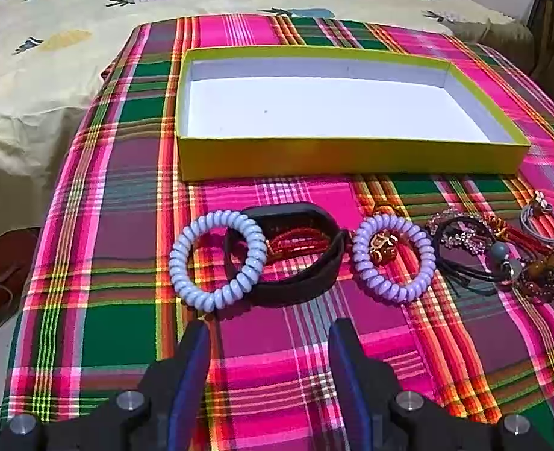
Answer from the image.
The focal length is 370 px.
The distance from the yellow box seen at [351, 163] to the pineapple-print sheet seen at [32, 61] is 620 mm.
The real-world distance between the plaid cloth seen at [273, 422] and point [427, 104] is approximately 320 mm.
Checking the pineapple-print sheet seen at [32, 61] against the plaid cloth seen at [273, 422], the one with less depth is the plaid cloth.
